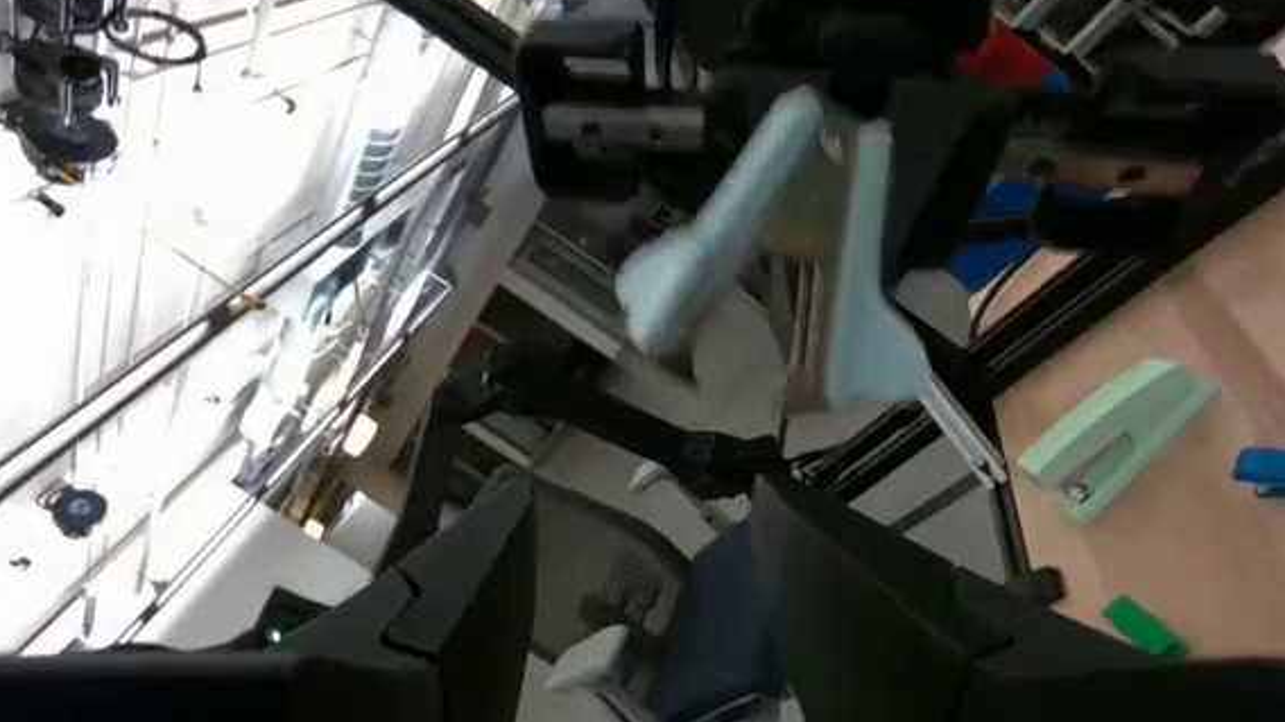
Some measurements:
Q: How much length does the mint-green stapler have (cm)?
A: 11.2 centimeters
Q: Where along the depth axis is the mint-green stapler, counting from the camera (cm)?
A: 49.1 centimeters
